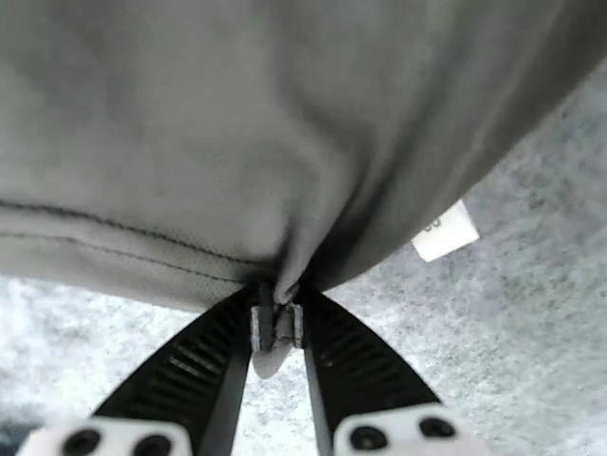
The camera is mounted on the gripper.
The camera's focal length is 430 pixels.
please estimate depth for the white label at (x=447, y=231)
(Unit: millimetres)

113

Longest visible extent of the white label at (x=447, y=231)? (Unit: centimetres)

1.6

